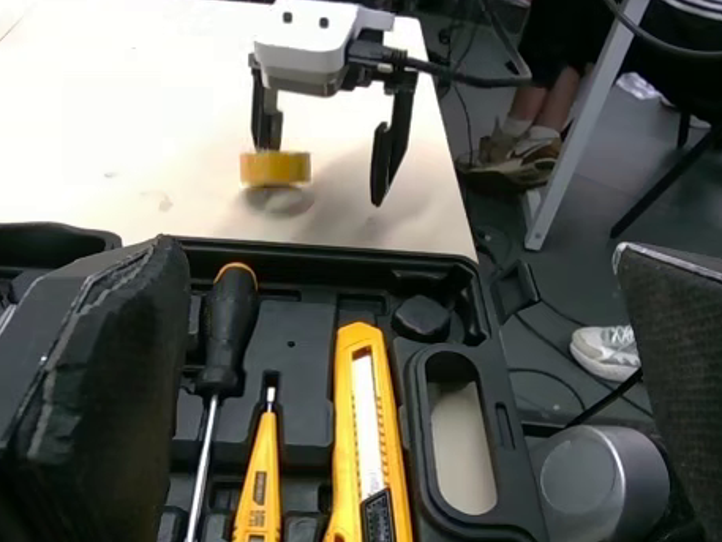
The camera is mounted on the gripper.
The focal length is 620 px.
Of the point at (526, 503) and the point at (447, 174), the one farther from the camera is the point at (447, 174).
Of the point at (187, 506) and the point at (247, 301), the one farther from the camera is the point at (247, 301).
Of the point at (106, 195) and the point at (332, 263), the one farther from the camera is the point at (106, 195).
